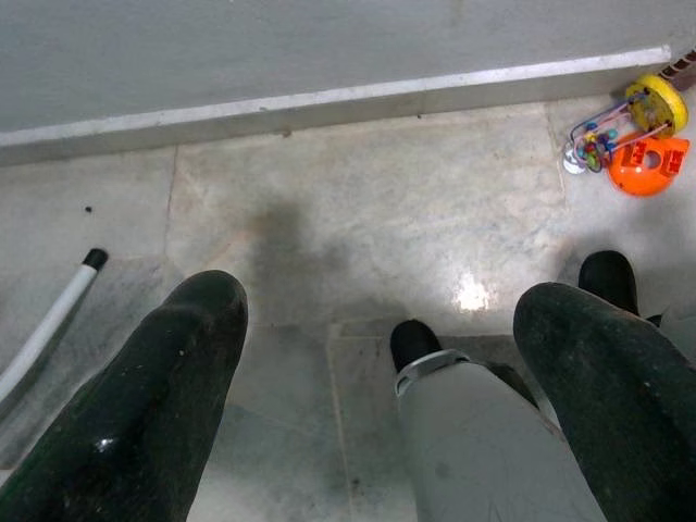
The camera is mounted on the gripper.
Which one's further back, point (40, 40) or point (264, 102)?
point (264, 102)
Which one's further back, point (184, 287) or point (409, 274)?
point (409, 274)
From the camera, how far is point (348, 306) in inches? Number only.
25.9
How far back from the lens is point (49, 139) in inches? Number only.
25.0
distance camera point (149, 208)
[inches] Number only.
27.4
